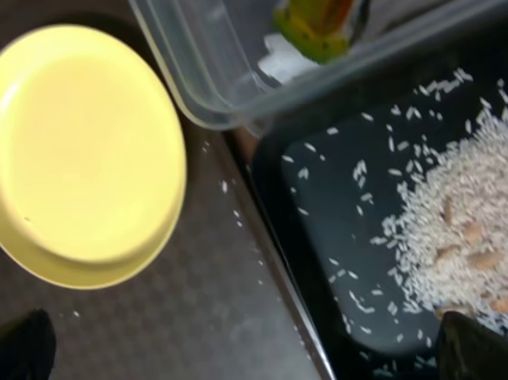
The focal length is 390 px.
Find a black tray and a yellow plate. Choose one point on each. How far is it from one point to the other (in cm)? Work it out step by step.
Black tray: pixel (491, 55), depth ≈ 21.0 cm
Yellow plate: pixel (74, 149), depth ≈ 29.1 cm
Gap in the image plane ≈ 26.5 cm
Depth gap = 29.1 - 21.0 = 8.1 cm
Distance = √(gap in the image plane² + depth gap²) = √(26.5² + 8.1²) = 27.7 cm
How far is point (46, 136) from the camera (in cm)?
29.7
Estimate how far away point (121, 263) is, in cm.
29.2
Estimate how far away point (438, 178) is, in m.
0.23
